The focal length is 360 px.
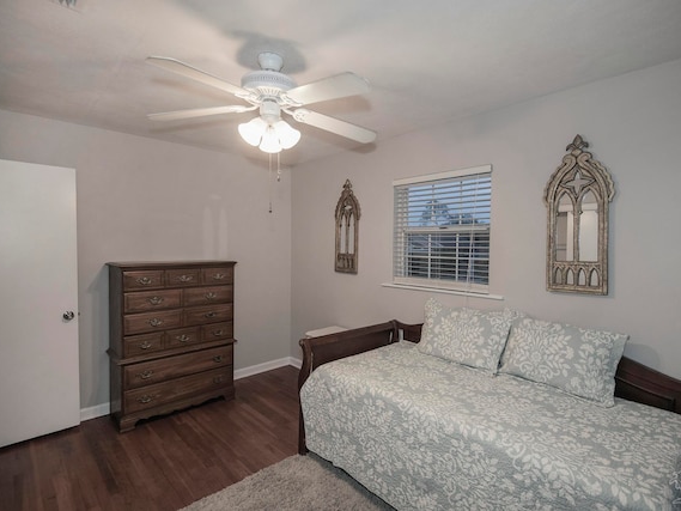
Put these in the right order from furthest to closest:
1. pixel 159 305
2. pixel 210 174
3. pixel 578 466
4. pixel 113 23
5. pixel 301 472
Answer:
1. pixel 210 174
2. pixel 159 305
3. pixel 301 472
4. pixel 113 23
5. pixel 578 466

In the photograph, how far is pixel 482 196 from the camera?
272 centimetres

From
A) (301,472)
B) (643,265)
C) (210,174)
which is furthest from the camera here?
(210,174)

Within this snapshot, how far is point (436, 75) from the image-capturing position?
2090 millimetres

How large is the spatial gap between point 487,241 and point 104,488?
2964mm

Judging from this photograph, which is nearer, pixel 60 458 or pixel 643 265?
pixel 643 265

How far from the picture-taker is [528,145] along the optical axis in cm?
242

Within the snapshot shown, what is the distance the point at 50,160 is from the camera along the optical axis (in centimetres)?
297

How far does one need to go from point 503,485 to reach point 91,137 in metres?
3.75

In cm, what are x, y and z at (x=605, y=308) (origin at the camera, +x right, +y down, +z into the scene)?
(159, 32, 211)

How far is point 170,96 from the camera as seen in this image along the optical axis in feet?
8.02

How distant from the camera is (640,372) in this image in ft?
6.39

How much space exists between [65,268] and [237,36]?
7.29 feet

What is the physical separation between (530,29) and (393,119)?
1.28 metres

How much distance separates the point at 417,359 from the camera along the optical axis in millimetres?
2544

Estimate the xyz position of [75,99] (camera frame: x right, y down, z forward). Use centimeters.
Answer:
(-180, -106, 256)

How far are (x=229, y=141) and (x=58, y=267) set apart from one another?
172cm

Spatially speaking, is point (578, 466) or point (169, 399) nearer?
point (578, 466)

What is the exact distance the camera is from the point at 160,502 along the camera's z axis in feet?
6.89

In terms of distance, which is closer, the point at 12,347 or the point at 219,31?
the point at 219,31

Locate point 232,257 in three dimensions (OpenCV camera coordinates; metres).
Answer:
(-1.16, 0.03, 3.97)

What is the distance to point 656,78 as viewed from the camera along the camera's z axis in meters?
1.91

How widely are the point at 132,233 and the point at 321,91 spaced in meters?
2.56
